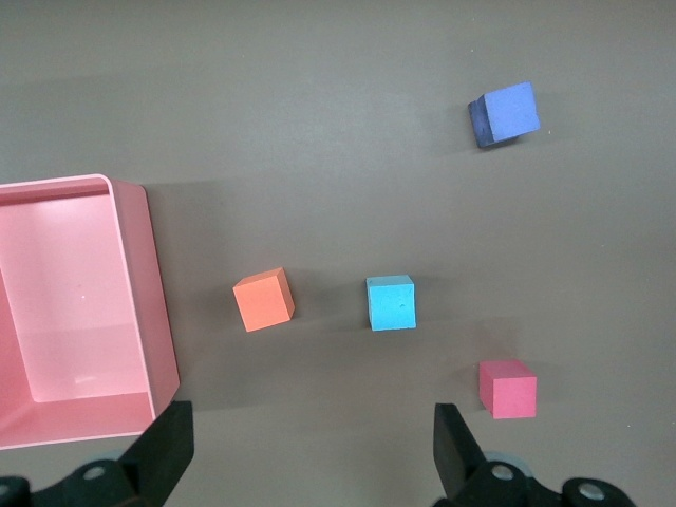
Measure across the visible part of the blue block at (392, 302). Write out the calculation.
Actual size ≈ 5.8 cm
Edges: (369, 304), (414, 301)
Size in the image = √((414 - 369)² + (304 - 301)²) = 45 px
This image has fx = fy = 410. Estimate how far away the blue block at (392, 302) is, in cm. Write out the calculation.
Distance from the camera = focal length · actual size / size in the image = 410 · 5.8 / 45 = 52.8 cm
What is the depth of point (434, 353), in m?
0.603
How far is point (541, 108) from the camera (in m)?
0.547
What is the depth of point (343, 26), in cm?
53.0
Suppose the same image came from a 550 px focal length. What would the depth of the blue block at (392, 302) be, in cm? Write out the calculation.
Distance from the camera = focal length · actual size / size in the image = 550 · 5.8 / 45 = 70.9 cm
